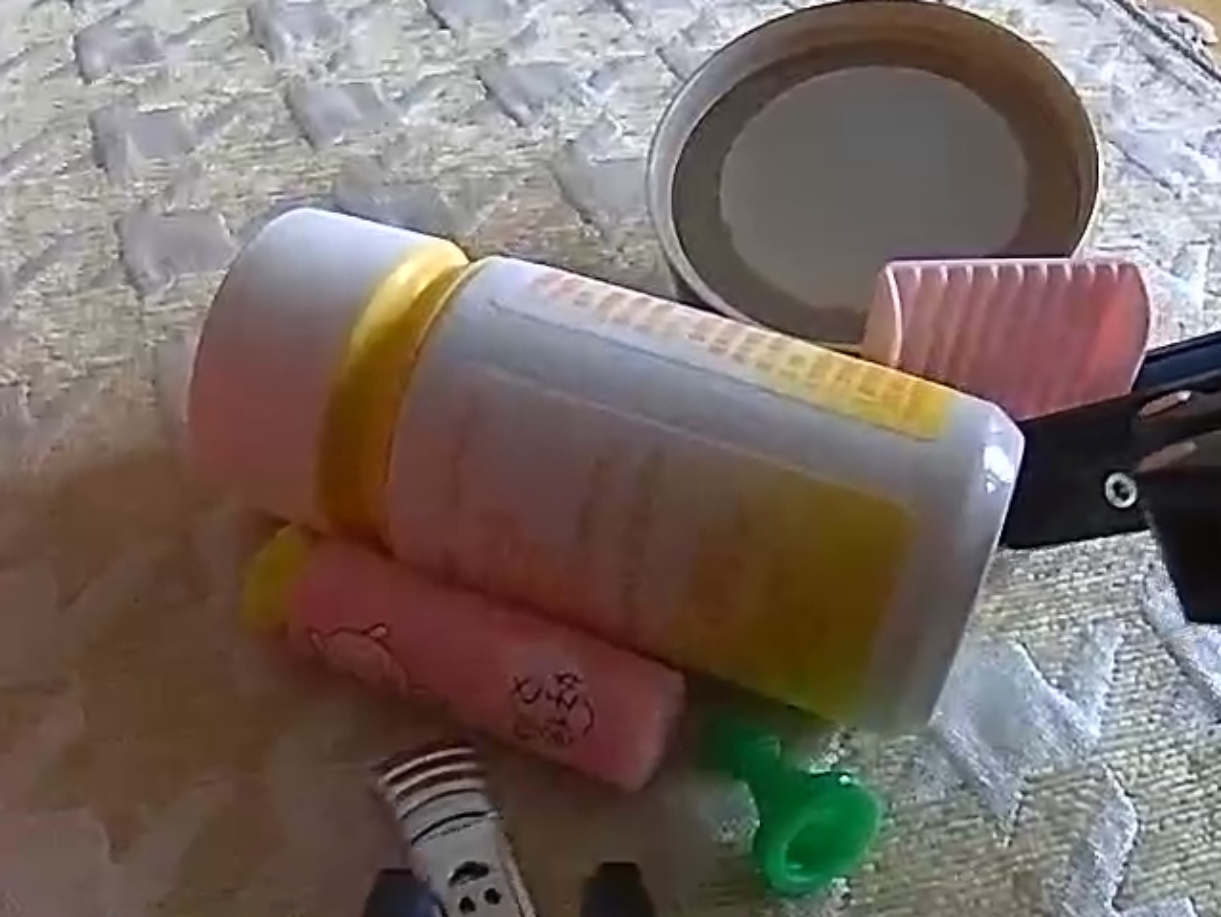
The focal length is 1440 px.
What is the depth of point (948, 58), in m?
0.232
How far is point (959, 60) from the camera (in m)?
0.231
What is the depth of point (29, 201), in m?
0.277
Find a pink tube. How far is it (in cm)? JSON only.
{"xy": [577, 701], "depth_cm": 17.6}
